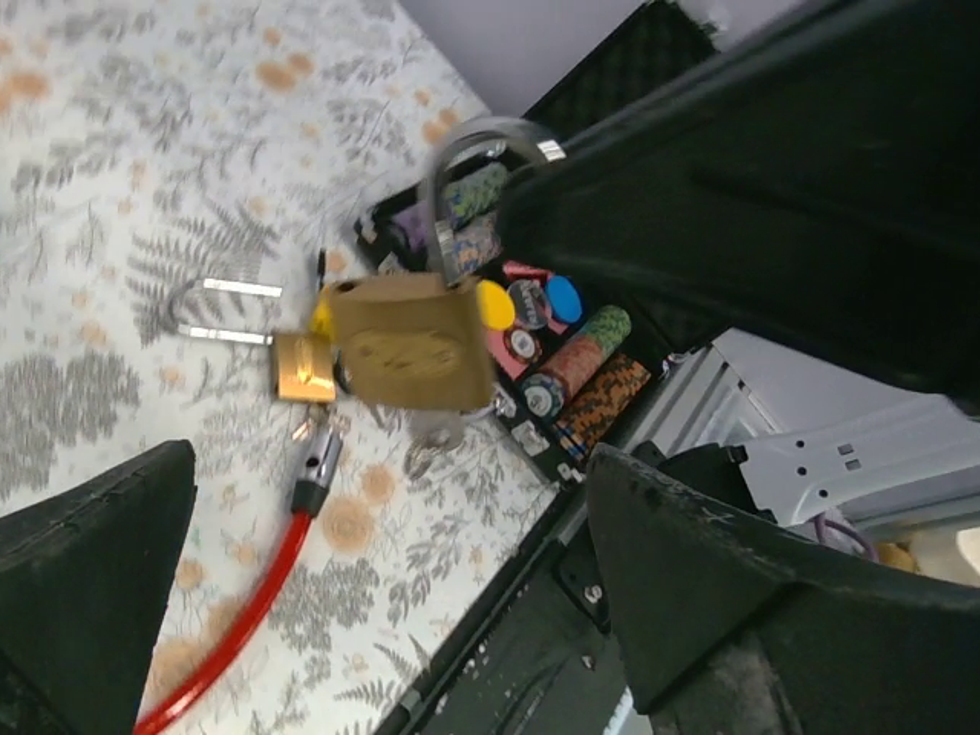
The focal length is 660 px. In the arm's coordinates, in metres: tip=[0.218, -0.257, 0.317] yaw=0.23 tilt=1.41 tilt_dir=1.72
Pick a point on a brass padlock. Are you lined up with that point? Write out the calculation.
Brass padlock: at (406, 320)
Spot straight below the gripper: (144, 633)
Gap right in the image ≈ -0.002 m
Gap up in the image ≈ 0.027 m
Image right, in the arm's axes = (cos(yaw), sin(yaw)) = (cos(0.23), sin(0.23)) = (0.974, 0.228)
Image up, in the arm's axes = (-sin(yaw), cos(yaw)) = (-0.228, 0.974)
Move = gap right · image right + gap up · image up = -0.002 · (0.974, 0.228) + 0.027 · (-0.228, 0.974) = (-0.008, 0.026) m
New position = tip + move = (0.218, -0.257) + (-0.008, 0.026) = (0.210, -0.231) m
Distance to move = √((-0.008)² + 0.026²) = 0.027 m
Lined up (within 0.02 m)? 0.027 ≥ 0.02, so no
